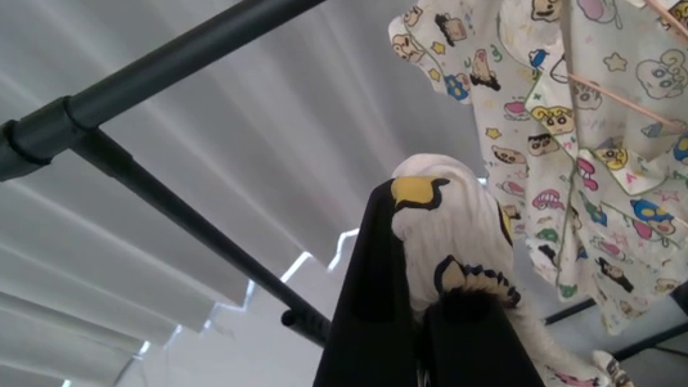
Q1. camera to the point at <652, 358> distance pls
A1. About 969 mm.

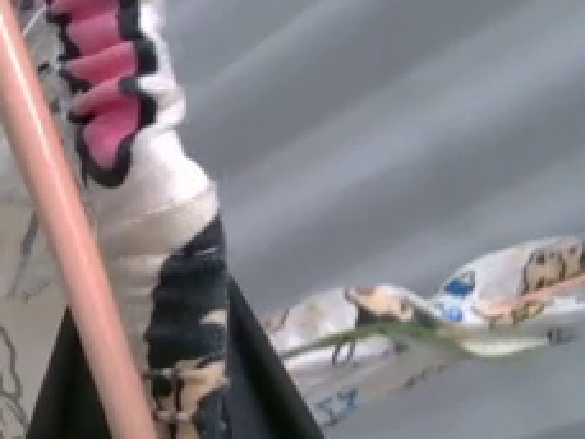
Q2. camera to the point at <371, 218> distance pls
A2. About 1216 mm.

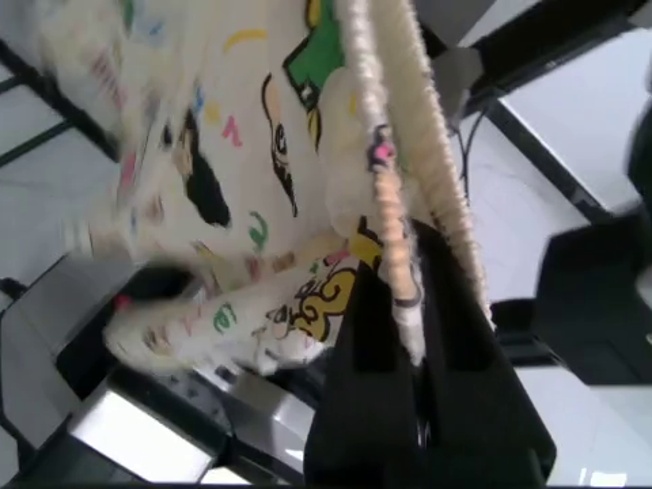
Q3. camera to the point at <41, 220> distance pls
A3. About 1005 mm.

